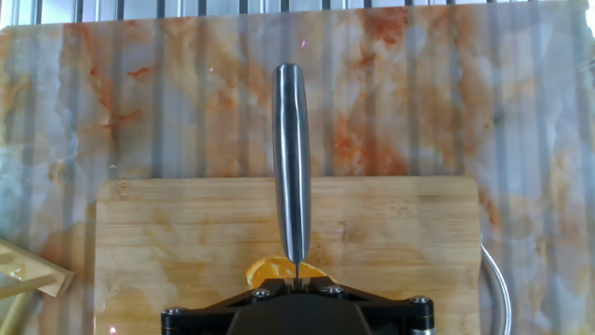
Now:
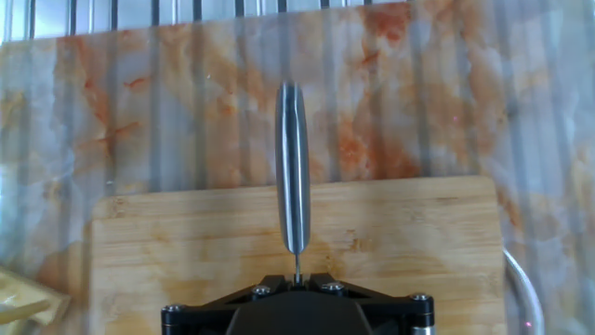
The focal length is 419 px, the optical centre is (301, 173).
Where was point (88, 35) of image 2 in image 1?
[95, 24]
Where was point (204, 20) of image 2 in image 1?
[209, 15]
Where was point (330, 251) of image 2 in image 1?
[321, 241]
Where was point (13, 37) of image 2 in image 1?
[20, 21]
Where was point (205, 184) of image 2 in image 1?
[205, 173]
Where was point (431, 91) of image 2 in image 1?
[423, 94]
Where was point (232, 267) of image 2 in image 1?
[228, 252]
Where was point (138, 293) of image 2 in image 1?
[138, 273]
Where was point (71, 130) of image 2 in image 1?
[76, 115]
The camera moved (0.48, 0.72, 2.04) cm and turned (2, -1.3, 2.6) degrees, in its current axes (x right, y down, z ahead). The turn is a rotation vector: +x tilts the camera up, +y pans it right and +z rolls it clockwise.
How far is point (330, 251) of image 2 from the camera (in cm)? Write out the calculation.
In image 1: (321, 241)
Lens distortion: small
With the camera's turn undone = (321, 241) rotated by (-2, 1.3, -2.6) degrees = (334, 255)
Shift in x = 334 - 330 = 4 px, too small to triangulate
Estimated depth ≈ 34.0 cm
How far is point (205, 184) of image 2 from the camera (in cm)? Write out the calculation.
In image 1: (205, 173)
Lens distortion: small
With the camera's turn undone = (205, 173) rotated by (-2, 1.3, -2.6) degrees = (215, 192)
Shift in x = 215 - 205 = 10 px
Pixels from centre = 215 - 301 = -86 px
Depth = (focal length × move right - pixels from centre × move ahead) / shift = (419 × 0.48 - (-86) × 2.04) / 10 = (201.12 - (-175.44)) / 10 = 376.56 / 10 = 37.7 cm
